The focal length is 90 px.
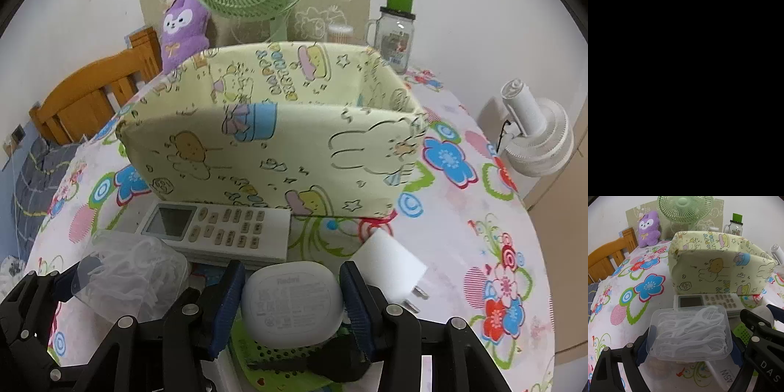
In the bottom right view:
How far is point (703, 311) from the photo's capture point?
3.80 inches

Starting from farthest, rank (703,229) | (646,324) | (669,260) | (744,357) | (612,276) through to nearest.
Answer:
(703,229) → (612,276) → (646,324) → (669,260) → (744,357)

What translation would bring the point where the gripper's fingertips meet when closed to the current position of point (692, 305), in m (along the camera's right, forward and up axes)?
(0.007, 0.014, 0.027)

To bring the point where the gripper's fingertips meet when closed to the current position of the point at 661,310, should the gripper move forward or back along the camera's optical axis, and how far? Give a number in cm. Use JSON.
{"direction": "back", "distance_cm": 2.1}

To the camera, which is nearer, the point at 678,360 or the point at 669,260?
the point at 678,360

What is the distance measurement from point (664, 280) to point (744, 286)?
0.181 metres

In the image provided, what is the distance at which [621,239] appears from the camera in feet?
1.376

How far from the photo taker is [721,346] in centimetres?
7.4

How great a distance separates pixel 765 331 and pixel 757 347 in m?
0.024

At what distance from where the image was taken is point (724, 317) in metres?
0.089

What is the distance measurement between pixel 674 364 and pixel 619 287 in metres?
0.255

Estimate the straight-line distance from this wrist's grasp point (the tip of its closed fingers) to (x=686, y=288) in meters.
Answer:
0.060

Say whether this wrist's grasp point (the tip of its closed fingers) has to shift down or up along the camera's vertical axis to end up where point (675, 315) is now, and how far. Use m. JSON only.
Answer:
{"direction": "up", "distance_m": 0.021}

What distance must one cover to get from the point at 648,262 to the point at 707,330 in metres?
0.307

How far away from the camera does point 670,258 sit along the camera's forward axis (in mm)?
111

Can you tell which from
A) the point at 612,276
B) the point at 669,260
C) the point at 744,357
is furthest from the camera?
the point at 612,276

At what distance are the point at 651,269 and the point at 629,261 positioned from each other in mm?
182

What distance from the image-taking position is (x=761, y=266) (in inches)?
4.35

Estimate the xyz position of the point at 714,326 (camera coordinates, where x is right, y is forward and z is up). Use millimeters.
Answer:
(29, 85, -33)

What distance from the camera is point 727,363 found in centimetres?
8.2

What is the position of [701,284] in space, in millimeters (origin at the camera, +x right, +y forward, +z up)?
(25, 148, 15)

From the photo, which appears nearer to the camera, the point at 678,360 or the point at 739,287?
the point at 678,360

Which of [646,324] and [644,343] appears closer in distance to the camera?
[644,343]

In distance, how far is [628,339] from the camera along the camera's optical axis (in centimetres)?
13.1

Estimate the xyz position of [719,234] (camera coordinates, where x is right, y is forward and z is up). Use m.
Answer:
(0.089, 0.204, 0.165)

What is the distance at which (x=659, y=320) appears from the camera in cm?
10.0

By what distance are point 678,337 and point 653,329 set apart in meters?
0.030
